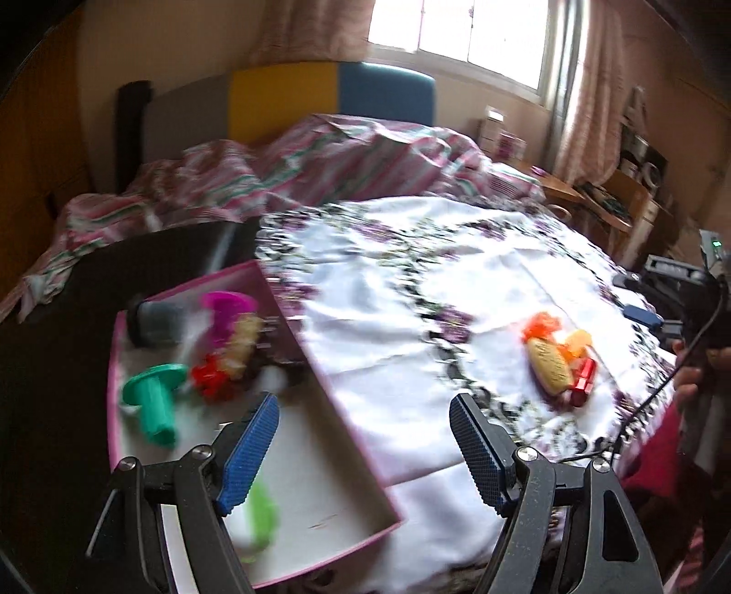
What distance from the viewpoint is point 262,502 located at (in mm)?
148

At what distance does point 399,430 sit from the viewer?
21.2 cm

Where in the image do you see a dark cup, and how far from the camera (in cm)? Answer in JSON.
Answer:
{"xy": [153, 320], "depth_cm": 21.7}

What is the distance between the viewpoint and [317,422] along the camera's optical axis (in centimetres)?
20.7

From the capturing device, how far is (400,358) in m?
0.266

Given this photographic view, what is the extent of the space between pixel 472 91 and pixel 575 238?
39.30 inches

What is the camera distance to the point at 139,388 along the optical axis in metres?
0.171

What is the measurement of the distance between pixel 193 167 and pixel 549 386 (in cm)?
92.4

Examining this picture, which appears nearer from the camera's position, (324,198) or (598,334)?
(598,334)

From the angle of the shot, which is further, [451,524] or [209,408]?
[209,408]

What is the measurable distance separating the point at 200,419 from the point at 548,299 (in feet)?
1.509

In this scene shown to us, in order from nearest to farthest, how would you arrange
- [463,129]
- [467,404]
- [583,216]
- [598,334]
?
[467,404] → [598,334] → [463,129] → [583,216]

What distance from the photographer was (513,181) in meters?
0.574

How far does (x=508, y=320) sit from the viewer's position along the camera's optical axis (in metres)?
0.319

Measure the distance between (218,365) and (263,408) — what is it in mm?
124

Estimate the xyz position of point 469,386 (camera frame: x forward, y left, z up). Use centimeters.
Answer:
(24.8, -10.1, -6.3)

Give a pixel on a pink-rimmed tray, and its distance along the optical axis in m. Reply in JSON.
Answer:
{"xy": [361, 462], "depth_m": 0.176}

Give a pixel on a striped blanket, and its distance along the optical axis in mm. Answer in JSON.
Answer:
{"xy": [320, 156], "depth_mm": 616}

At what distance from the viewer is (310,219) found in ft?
1.447

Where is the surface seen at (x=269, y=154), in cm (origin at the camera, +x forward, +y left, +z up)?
(63.3, 25.3, 44.5)
